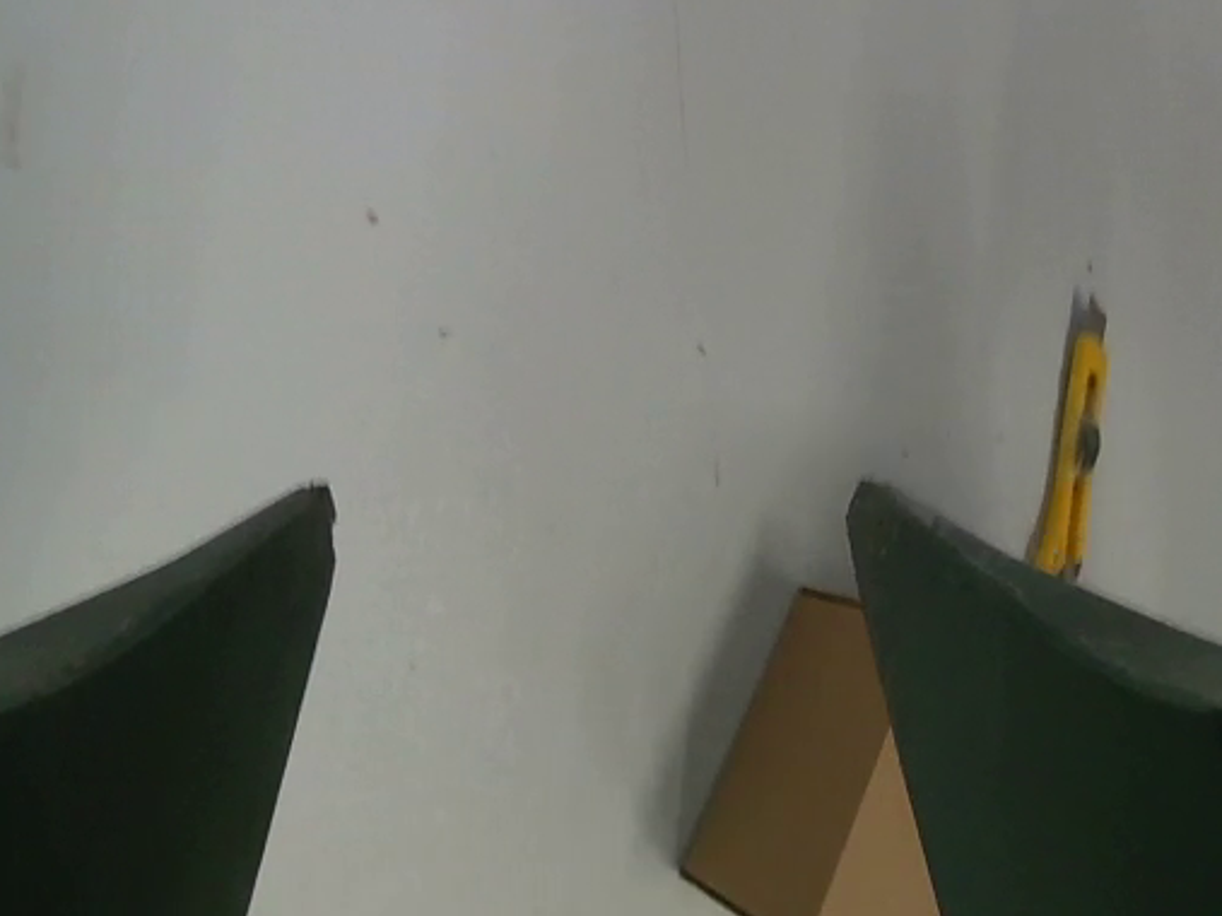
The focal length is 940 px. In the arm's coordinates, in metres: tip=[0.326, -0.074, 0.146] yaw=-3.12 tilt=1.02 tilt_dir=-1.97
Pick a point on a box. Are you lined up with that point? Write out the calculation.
Box: at (808, 844)
Spot straight below the gripper: (324, 440)
Error right in the image: about 0.142 m
Error up in the image: about -0.136 m
Image right, in the arm's axes = (cos(yaw), sin(yaw)) = (cos(-3.12), sin(-3.12)) = (-1.000, -0.022)
Image up, in the arm's axes = (-sin(yaw), cos(yaw)) = (0.022, -1.000)
Move = error right * image right + error up * image up = 0.142 * (-1.000, -0.022) + (-0.136) * (0.022, -1.000) = (-0.145, 0.133) m
Goal = tip + move = (0.326, -0.074) + (-0.145, 0.133) = (0.181, 0.059) m
Length of the move = sqrt((-0.145)^2 + 0.133^2) = 0.197 m
Lined up (within 0.02 m)? 0.197 >= 0.02, so no
